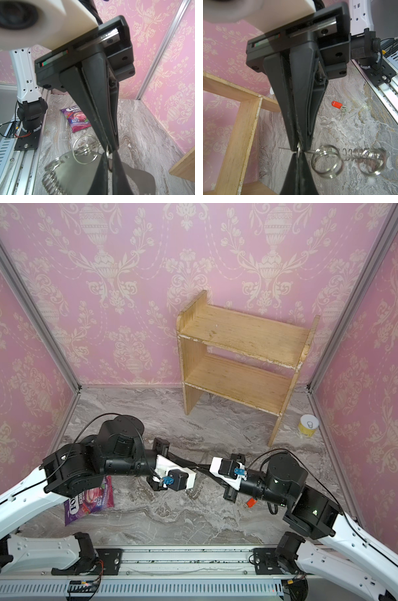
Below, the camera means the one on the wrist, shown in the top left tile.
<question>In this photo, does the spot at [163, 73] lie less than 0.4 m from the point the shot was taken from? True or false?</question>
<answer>False</answer>
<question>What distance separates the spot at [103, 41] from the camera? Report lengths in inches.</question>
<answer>3.9</answer>
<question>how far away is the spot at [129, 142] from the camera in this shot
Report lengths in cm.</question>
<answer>55.8</answer>
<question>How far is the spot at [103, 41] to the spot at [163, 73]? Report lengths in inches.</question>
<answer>32.8</answer>
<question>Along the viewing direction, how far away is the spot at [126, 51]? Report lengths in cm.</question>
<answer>11.1</answer>
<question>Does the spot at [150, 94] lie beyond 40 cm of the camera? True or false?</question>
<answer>True</answer>
